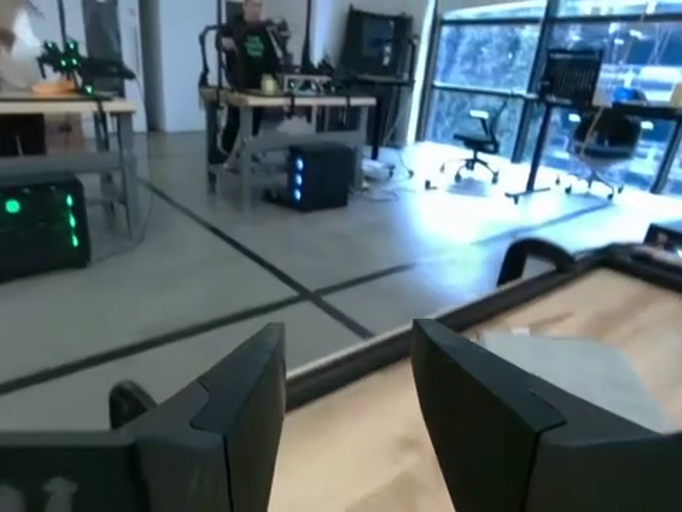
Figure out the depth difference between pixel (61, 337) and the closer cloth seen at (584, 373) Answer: around 1.34 m
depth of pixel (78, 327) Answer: around 1.86 m
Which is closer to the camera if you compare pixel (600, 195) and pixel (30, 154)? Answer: pixel (30, 154)
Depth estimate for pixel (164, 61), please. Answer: around 4.89 m
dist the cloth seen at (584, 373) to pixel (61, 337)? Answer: around 1.93 m
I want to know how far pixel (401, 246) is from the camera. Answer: around 2.99 m
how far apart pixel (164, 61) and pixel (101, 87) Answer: around 2.73 m
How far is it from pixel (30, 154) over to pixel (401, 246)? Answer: around 2.28 m
